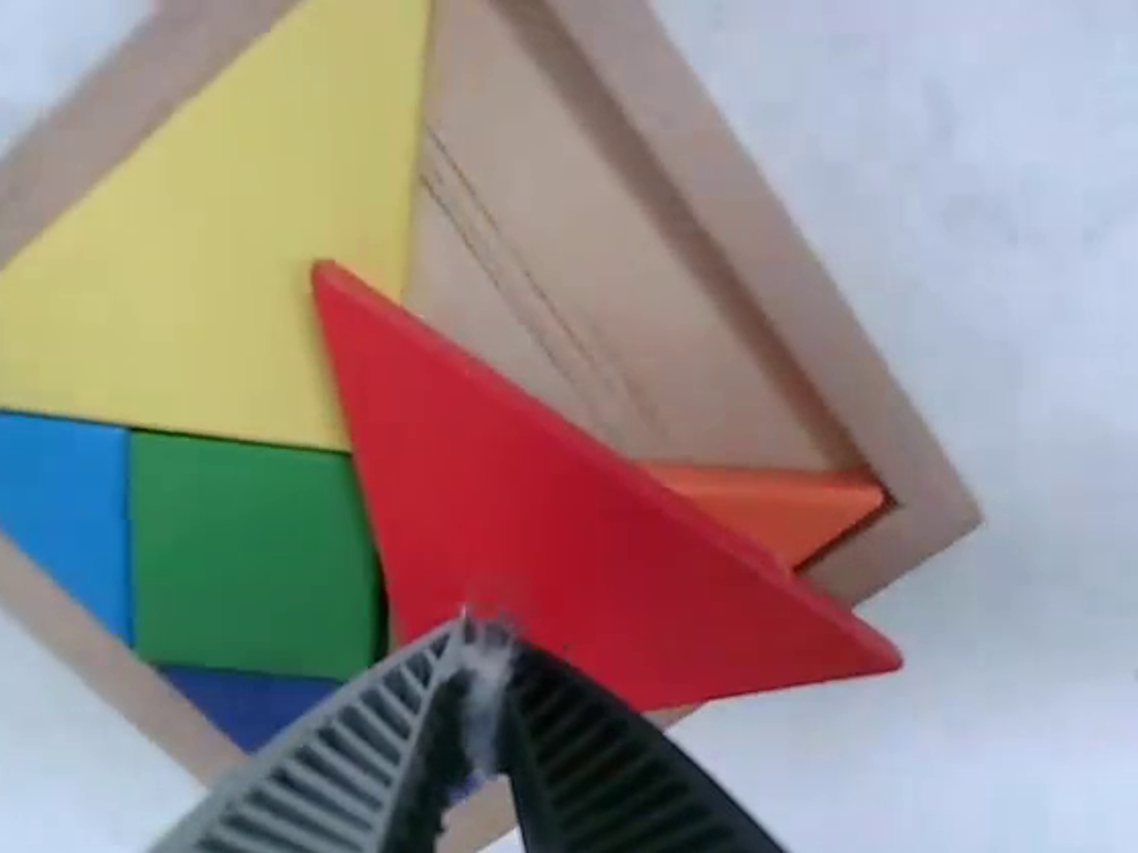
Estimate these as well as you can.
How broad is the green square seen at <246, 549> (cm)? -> 3.5 cm.
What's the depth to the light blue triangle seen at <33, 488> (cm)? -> 13.0 cm.
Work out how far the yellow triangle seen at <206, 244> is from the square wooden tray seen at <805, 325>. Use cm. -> 8.1 cm.
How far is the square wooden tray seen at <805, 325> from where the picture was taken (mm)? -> 128 mm.
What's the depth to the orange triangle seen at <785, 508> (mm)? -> 131 mm.
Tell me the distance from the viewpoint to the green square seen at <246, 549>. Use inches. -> 5.2 in.
